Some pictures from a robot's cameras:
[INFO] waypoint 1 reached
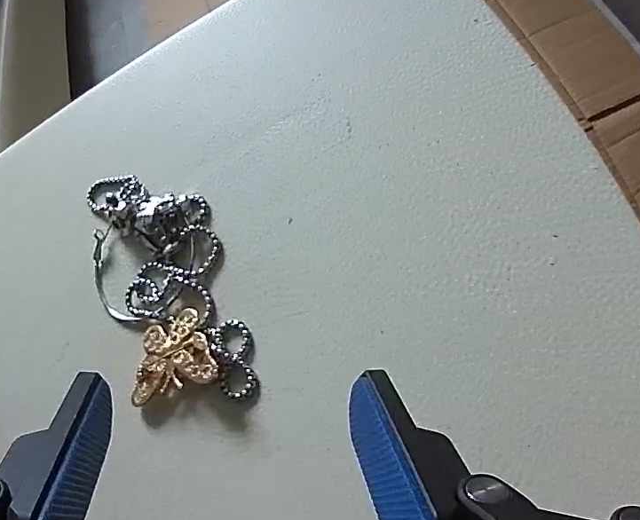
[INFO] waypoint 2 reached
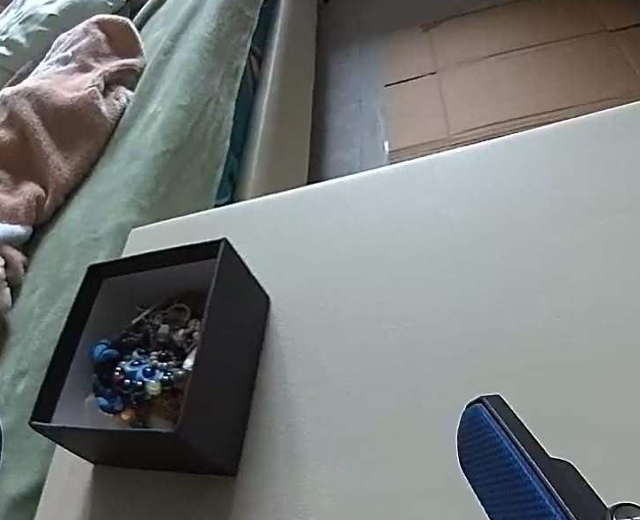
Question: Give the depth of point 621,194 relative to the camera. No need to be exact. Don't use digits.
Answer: twenty-seven centimetres

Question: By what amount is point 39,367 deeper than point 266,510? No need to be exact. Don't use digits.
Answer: twelve centimetres

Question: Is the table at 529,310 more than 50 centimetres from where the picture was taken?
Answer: no

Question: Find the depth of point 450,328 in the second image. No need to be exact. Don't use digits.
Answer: twenty-seven centimetres

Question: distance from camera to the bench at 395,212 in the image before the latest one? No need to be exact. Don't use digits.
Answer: eighteen centimetres

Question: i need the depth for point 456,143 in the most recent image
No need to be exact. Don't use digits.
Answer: ninety-nine centimetres

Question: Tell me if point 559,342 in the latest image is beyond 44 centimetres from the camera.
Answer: no

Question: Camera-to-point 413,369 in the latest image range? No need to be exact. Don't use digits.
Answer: twenty-seven centimetres

